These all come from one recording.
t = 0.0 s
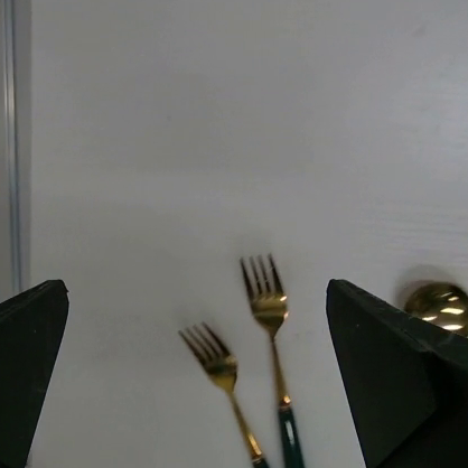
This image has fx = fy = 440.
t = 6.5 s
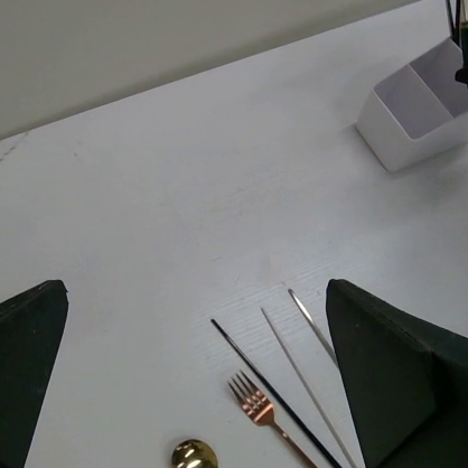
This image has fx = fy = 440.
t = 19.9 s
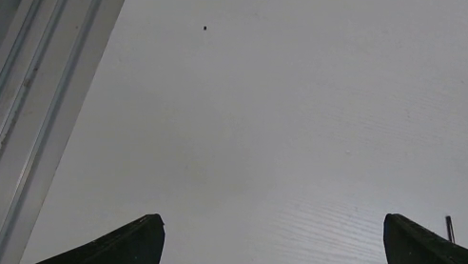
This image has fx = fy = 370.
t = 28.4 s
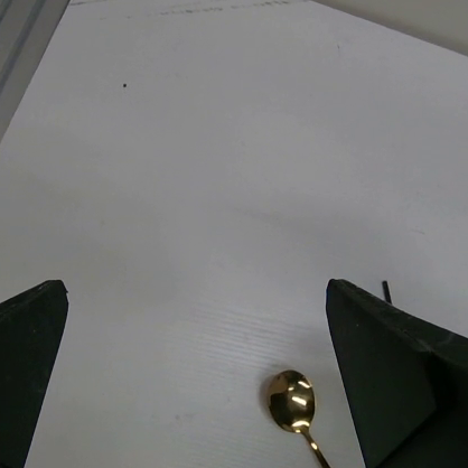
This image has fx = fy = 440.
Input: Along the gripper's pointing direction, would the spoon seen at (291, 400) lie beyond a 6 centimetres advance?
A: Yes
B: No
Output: B: No
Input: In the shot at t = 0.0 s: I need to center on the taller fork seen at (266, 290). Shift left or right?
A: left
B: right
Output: B: right
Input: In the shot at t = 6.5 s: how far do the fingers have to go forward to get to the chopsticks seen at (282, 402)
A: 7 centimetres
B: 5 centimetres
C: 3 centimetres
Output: A: 7 centimetres
